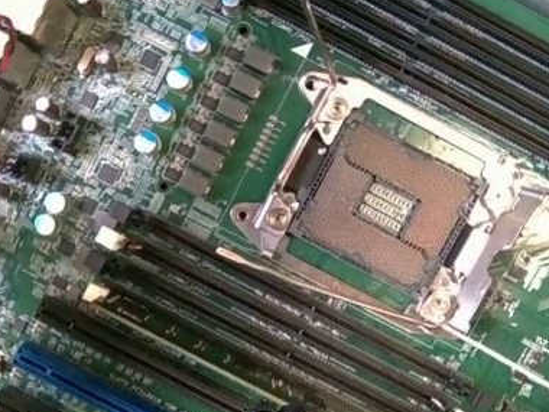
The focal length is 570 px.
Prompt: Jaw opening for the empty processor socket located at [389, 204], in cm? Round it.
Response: 6

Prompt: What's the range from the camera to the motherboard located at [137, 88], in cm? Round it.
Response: 22

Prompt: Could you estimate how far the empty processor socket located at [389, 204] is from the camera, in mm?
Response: 218

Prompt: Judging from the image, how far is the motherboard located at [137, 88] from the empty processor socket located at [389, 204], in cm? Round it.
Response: 11

